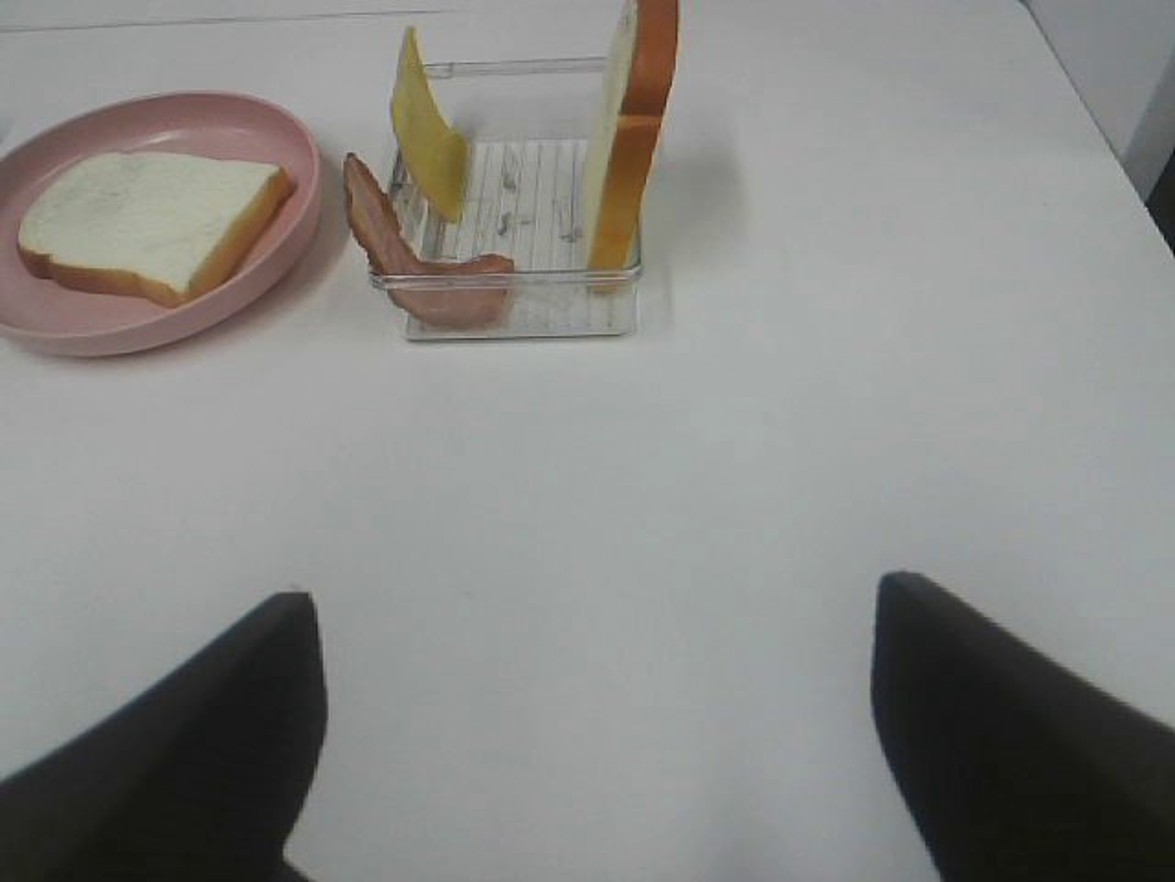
### If the camera pans right, will the plate @ (55, 320) drift toward the middle of the frame?
no

### If this photo were rotated 90 degrees clockwise, would the cheese slice @ (434, 151) be above or below the bread slice @ (153, 225)?
below

### Between the cheese slice @ (434, 151) and the bread slice @ (153, 225), which has the larger pixel column number, counting from the image's left edge: the bread slice @ (153, 225) or the cheese slice @ (434, 151)?
the cheese slice

### Before grasping, the arm should get the plate @ (55, 320) into the image centre. Should the camera yaw left or right?
left

